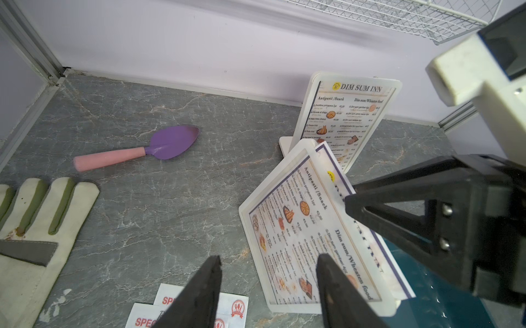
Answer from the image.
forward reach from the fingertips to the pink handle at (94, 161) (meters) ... 0.227
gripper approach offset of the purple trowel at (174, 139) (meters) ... 0.315
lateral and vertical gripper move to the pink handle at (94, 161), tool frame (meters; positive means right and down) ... -0.300, 0.057
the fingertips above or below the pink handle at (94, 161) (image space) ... below
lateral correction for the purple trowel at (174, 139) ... left
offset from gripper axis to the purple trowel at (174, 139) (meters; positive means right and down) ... -0.196, 0.052
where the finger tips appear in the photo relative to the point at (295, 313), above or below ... above
